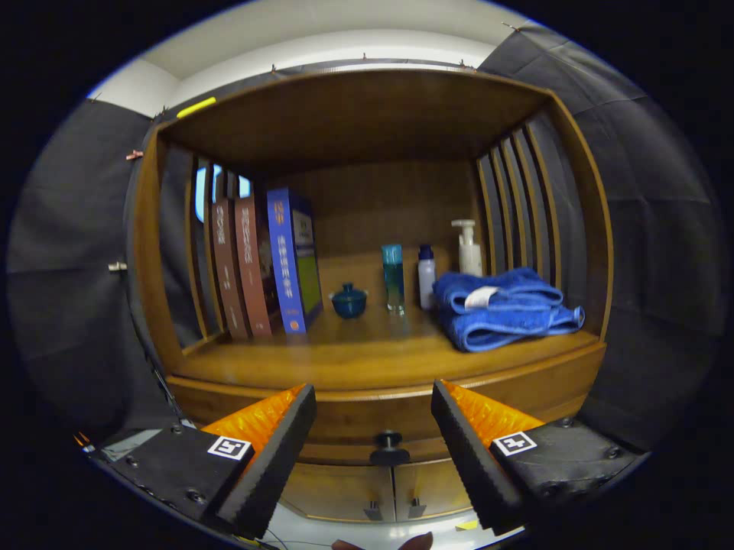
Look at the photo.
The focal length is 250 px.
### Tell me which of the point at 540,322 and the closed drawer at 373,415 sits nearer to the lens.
closed drawer at 373,415

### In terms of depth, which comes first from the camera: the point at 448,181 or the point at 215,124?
point at 215,124

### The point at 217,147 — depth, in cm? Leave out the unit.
30.3

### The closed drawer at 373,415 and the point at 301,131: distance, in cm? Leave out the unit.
44.3

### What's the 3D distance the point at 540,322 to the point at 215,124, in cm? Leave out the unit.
50.4

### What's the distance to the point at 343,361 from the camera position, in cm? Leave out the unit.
27.0

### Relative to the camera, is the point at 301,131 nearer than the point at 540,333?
No.

